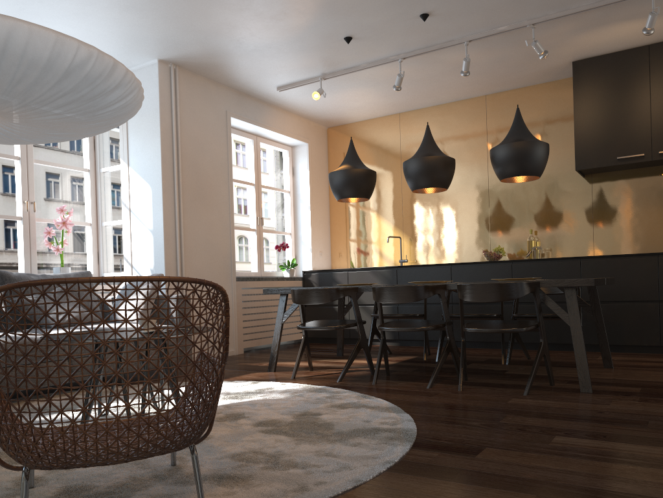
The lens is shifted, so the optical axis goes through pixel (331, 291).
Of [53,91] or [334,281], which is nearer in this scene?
[53,91]

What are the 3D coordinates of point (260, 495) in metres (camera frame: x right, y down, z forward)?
(-0.23, 0.65, 1.84)

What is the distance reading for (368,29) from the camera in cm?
473

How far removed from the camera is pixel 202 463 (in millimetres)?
2202

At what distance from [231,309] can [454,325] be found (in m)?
2.33

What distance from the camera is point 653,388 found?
3.46m

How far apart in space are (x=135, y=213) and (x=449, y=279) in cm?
321

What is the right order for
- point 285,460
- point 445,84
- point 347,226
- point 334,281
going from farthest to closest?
1. point 347,226
2. point 334,281
3. point 445,84
4. point 285,460

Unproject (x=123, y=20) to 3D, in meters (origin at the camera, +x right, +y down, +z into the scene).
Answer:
(-1.61, -2.10, 4.44)

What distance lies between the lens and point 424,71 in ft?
18.7

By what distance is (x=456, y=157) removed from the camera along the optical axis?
21.9ft

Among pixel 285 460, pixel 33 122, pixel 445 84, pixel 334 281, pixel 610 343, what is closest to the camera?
pixel 285 460

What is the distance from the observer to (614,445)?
231cm

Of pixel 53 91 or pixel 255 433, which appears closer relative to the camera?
pixel 53 91

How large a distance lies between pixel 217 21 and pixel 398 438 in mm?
3622

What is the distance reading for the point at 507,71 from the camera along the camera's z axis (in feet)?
18.9

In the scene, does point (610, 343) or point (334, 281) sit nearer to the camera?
point (610, 343)

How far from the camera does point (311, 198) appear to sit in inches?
285

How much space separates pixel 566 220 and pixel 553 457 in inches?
174

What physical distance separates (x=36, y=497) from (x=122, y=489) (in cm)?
27

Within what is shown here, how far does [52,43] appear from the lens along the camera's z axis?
209cm

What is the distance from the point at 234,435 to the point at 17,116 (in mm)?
1684

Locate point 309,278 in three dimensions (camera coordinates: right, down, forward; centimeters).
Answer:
(-27, -17, 696)
